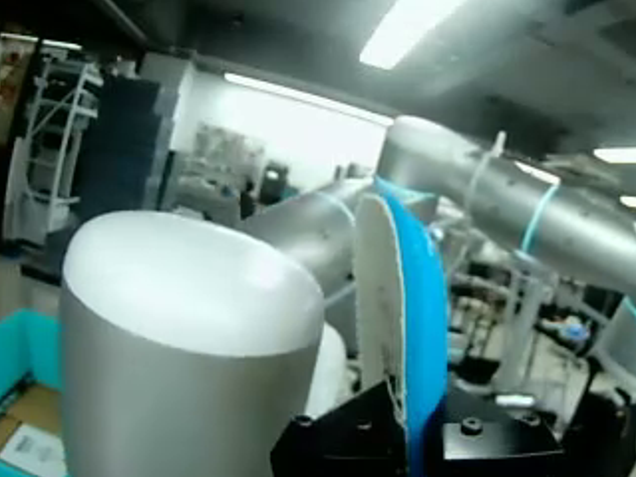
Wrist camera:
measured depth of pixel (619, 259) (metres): 0.38
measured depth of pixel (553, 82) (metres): 3.34
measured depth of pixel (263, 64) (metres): 4.78
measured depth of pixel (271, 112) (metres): 4.96
